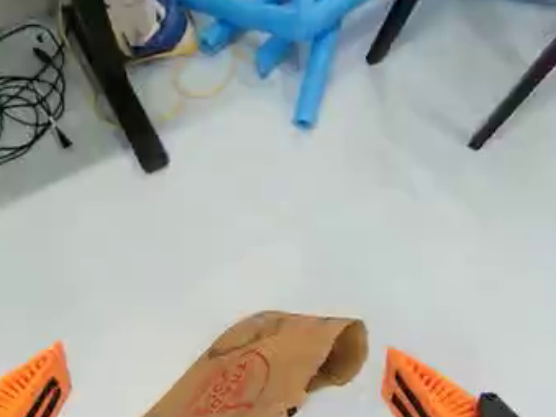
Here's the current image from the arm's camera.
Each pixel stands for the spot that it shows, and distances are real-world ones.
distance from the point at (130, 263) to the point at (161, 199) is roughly 17 centimetres
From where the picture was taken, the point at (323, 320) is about 56 centimetres away.
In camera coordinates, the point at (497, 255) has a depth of 96 centimetres.
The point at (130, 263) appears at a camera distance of 83 centimetres.
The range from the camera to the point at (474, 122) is 114 centimetres.
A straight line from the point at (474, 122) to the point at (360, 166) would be 34 centimetres long.
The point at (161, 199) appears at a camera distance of 91 centimetres.
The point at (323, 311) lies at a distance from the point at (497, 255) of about 43 centimetres.
